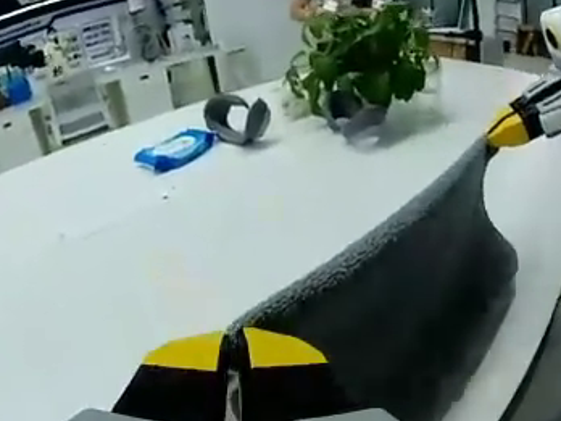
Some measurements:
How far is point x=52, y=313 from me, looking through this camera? around 35.5 cm
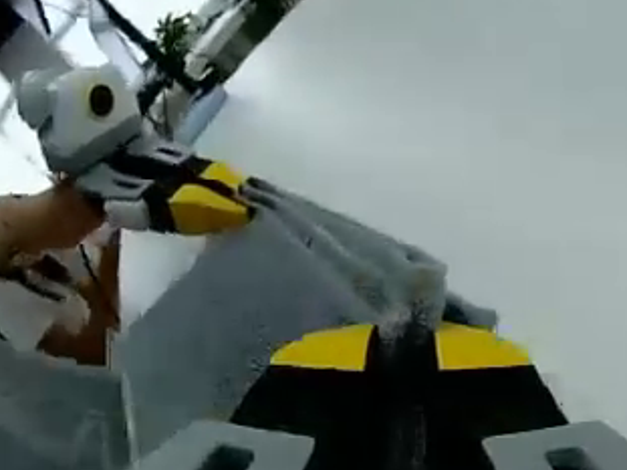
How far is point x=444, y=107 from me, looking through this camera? around 22.7 cm
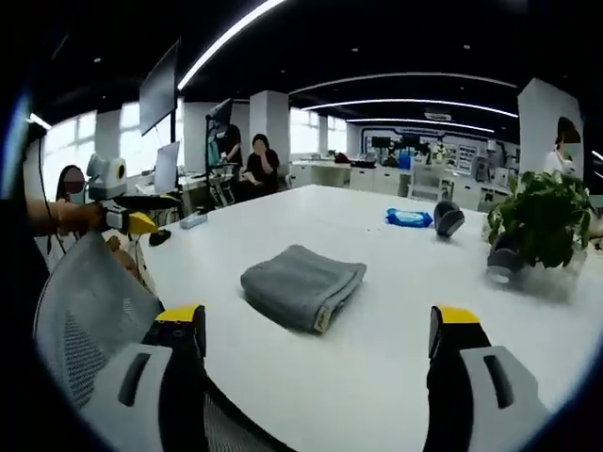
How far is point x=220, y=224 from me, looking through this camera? around 70.3 cm
